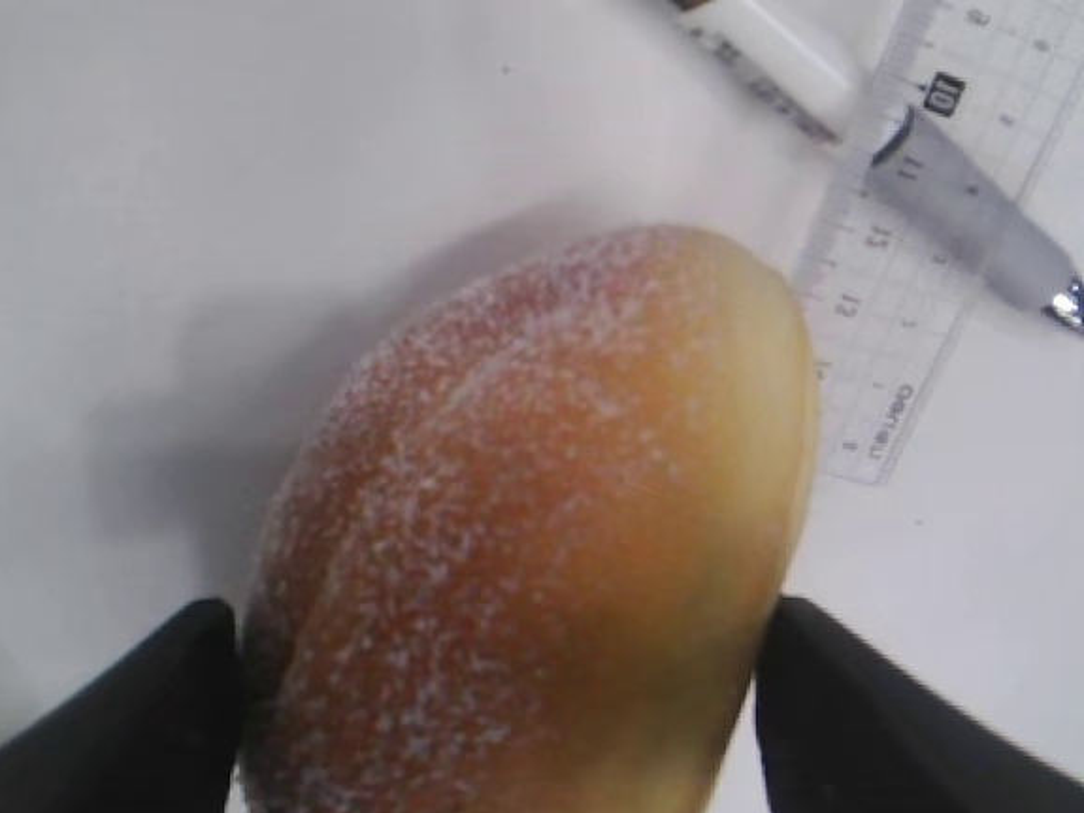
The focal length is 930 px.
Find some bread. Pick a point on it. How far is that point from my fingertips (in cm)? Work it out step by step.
Where the fingertips would meet: at (500, 667), depth ≈ 12.0 cm
Bread: at (532, 527), depth ≈ 9.1 cm
Ahead = object depth − fingertip depth = 9.1 − 12.0 = -2.9 cm
Right of the fingertips ≈ 0.3 cm
Down from the fingertips ≈ -2.1 cm
Distance = √(ahead² + right² + down²) = √((-2.9)² + 0.3² + (-2.1)²) = 3.6 cm
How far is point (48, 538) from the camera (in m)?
0.14
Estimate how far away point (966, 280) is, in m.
0.14
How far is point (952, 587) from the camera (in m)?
0.17
